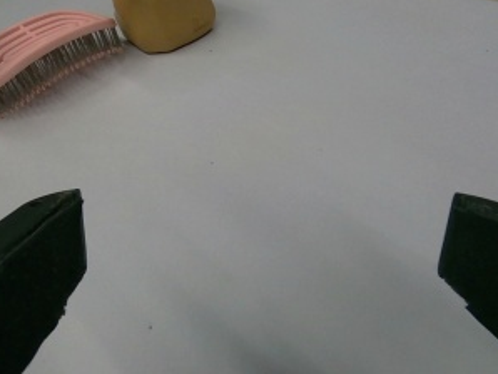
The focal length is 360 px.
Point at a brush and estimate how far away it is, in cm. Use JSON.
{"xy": [59, 40], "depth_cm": 27.1}
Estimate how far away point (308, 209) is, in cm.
18.6
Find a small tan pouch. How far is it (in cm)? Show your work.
Pixel: (164, 10)
Edges: (116, 13), (214, 13)
Apparent size = 214 - 116 = 98 px
Real size ≈ 8.2 cm
Depth = focal length · real size / apparent size = 360 · 8.2 / 98 = 30.1 cm
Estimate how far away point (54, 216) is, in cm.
7.3
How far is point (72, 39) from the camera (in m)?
0.28
